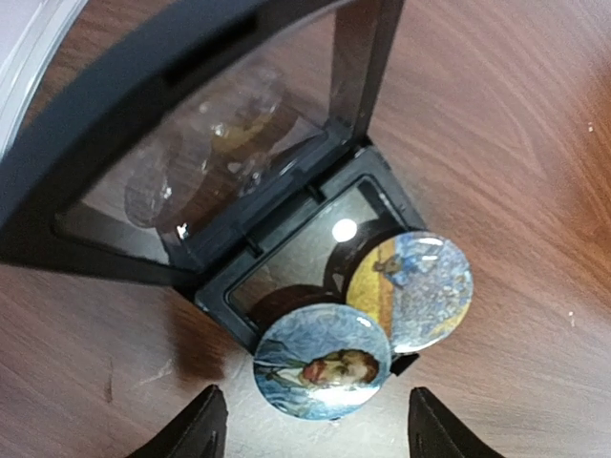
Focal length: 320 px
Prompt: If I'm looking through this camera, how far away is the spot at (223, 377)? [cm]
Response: 10

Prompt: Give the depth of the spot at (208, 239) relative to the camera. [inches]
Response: 3

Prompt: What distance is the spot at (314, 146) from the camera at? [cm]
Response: 9

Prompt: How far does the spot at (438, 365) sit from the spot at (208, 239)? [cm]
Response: 11

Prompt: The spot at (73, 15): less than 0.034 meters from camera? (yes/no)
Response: No.

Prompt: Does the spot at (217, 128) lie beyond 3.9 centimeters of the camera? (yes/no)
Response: Yes.

